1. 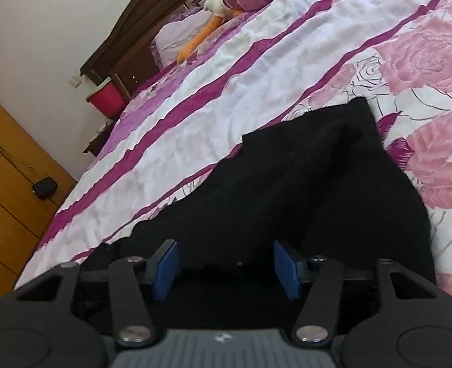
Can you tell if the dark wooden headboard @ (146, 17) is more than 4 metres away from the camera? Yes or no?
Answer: no
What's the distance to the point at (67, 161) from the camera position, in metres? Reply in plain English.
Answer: Estimated at 2.62 metres.
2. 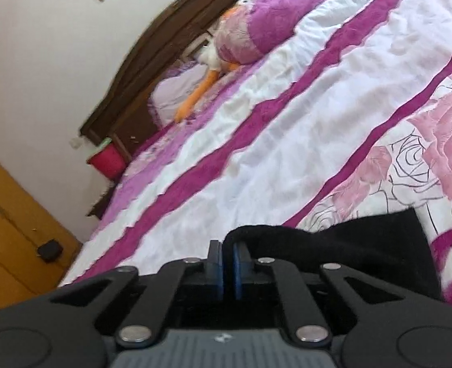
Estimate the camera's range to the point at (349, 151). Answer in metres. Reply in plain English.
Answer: That's 0.25 metres.
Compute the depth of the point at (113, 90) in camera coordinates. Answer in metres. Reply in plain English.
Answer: Approximately 2.01 metres.
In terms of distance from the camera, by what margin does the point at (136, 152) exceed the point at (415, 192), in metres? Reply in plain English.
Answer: 1.71 metres farther.
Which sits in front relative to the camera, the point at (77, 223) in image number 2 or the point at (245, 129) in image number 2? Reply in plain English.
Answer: Looks like the point at (245, 129) in image number 2.
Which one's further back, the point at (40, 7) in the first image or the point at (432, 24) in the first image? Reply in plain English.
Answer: Probably the point at (40, 7) in the first image.
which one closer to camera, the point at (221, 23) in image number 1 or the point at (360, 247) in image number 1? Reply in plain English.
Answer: The point at (360, 247) in image number 1 sits closer.
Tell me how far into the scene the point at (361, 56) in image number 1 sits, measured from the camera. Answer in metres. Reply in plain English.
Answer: The depth is 0.26 metres.
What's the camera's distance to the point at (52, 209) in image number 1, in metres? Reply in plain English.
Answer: Depth: 2.30 metres.
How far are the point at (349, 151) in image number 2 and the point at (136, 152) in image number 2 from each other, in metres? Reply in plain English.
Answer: approx 1.77 metres
